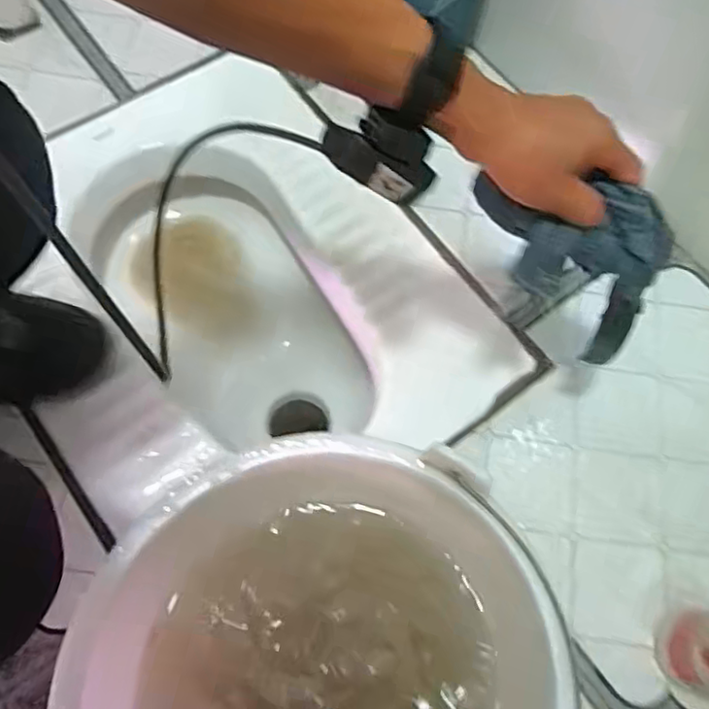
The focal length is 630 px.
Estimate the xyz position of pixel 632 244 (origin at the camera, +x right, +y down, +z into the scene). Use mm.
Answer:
(194, -77, 432)

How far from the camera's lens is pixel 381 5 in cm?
31.7

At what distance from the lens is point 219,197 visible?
2.756ft

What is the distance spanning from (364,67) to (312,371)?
46.9 cm

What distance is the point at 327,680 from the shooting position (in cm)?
43.0

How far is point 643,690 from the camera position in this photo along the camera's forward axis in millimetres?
532

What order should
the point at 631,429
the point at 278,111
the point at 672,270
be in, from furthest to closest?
the point at 278,111 > the point at 672,270 > the point at 631,429

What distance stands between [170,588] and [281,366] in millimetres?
363

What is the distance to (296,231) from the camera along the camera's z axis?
734 mm

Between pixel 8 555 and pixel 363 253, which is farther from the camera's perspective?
pixel 363 253

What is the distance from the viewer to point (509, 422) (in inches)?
25.11

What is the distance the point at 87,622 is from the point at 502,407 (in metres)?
0.42

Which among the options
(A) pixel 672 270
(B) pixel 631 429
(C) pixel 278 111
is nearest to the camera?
(B) pixel 631 429

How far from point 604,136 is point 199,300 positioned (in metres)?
0.55

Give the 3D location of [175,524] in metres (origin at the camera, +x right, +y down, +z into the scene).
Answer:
(-0.128, 0.123, 0.459)

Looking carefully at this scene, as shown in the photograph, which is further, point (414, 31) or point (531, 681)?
point (531, 681)

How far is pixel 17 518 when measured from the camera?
317 mm

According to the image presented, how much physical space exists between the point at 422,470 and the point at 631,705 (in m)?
0.33

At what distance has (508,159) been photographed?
0.39 m

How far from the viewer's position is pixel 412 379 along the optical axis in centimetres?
65.8

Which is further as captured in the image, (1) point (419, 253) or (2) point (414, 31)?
(1) point (419, 253)

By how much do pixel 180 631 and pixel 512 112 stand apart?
400 mm

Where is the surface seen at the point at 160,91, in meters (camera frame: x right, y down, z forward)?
(-0.233, -0.317, 0.784)
